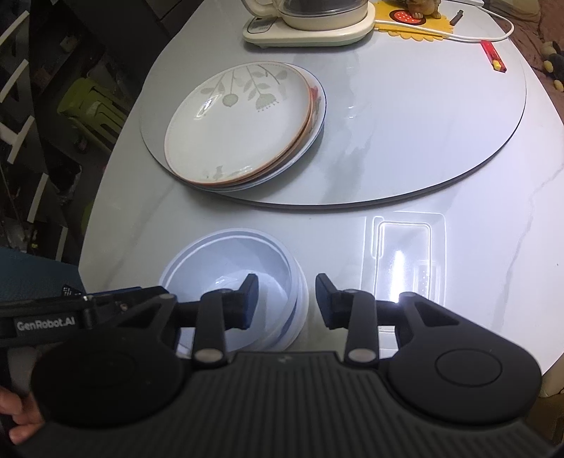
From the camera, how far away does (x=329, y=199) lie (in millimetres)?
267

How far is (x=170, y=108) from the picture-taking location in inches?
16.02

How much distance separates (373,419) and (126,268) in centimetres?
39.7

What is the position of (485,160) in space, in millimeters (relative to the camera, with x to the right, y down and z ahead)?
(233, -65, 234)

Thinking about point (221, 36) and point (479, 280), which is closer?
point (479, 280)

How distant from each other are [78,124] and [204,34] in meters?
1.261

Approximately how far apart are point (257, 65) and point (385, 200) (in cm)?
23.2

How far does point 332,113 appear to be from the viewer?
303 mm

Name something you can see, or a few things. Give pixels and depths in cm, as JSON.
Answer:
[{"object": "grey turntable", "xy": [405, 123], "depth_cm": 27.3}, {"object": "pale blue bowl", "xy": [229, 260], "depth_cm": 18.2}, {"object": "white marble table", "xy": [458, 246], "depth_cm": 23.1}]

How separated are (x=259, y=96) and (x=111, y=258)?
336mm

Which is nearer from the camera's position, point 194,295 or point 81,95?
point 194,295

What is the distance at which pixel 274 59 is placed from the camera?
0.374 meters

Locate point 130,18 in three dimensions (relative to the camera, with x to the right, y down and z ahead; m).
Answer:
(-0.846, -1.079, 0.921)

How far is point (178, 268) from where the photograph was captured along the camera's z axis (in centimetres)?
17.3

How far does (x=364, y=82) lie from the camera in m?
0.308

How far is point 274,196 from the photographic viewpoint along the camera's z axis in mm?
285

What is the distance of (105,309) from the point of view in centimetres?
11.4

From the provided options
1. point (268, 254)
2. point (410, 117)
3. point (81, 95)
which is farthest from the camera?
point (81, 95)
